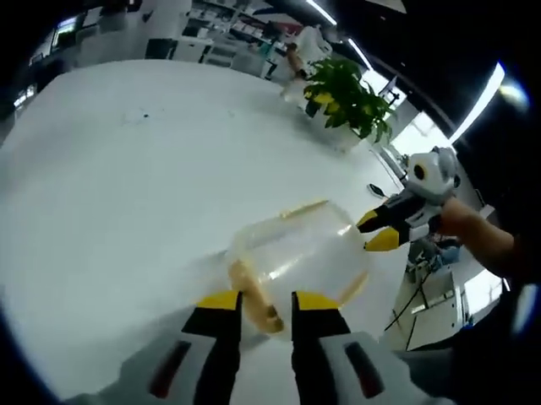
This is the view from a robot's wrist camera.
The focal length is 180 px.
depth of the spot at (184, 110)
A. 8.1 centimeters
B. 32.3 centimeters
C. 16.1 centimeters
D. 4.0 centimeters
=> B. 32.3 centimeters
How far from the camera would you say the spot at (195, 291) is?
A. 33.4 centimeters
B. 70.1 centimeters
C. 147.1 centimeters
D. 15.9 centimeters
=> D. 15.9 centimeters
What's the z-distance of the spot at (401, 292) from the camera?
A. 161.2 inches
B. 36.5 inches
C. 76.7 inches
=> C. 76.7 inches
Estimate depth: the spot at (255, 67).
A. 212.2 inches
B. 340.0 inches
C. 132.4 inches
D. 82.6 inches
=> D. 82.6 inches
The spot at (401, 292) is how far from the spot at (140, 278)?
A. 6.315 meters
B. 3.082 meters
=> B. 3.082 meters
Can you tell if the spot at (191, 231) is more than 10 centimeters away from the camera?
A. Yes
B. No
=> A. Yes
